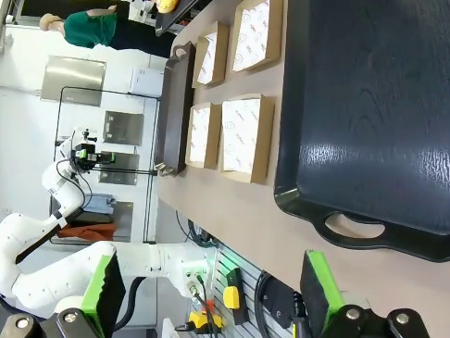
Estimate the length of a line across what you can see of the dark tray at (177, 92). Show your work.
Physical size ≈ 38.9 cm
Opposite edges: (167, 173), (183, 45)
Size in the image = √((183 - 167)² + (173 - 45)²) = 129 px
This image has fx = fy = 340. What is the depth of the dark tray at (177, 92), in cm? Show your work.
Distance from the camera = focal length × physical size / size in the image = 340 × 38.9 / 129 = 102.5 cm
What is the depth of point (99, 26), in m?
2.405
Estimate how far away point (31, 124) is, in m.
3.573
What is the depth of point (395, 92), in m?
0.298
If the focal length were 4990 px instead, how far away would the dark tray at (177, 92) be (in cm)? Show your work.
Distance from the camera = focal length × physical size / size in the image = 4990 × 38.9 / 129 = 1504.7 cm
